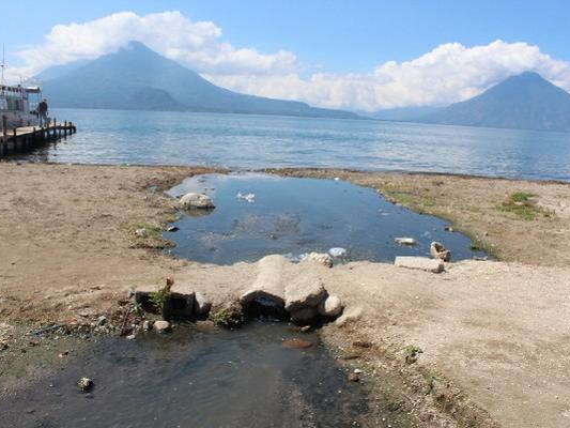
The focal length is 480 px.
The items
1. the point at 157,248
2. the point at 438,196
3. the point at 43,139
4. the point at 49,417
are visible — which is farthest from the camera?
the point at 43,139

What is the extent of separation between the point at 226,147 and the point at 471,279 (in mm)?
57836

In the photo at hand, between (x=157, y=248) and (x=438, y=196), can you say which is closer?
(x=157, y=248)

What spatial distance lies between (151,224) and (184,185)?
12.1 m

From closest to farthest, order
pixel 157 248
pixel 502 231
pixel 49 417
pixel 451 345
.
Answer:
pixel 49 417, pixel 451 345, pixel 157 248, pixel 502 231

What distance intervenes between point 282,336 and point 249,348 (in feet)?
3.21

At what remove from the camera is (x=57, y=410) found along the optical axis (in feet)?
26.2

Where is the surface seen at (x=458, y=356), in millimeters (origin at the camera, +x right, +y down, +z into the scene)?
(3450, 2845, 9521)

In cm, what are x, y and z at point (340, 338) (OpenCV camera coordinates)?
(128, 288, 1100)

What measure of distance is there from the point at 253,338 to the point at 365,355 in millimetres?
2586

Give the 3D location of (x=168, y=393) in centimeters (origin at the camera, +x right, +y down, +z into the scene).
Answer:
(-216, 331, 876)

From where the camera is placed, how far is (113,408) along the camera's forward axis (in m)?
8.18

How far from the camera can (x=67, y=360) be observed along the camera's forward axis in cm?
942

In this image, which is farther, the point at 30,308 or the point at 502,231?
the point at 502,231

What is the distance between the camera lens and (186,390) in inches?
350

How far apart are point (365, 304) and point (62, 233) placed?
10.9 metres

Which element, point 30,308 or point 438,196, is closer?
point 30,308

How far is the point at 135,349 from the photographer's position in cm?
1011

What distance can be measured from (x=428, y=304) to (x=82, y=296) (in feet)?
27.9

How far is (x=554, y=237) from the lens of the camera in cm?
2165

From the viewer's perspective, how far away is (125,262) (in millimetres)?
14243

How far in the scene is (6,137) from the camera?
41.0 m

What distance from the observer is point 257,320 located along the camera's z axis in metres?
12.0
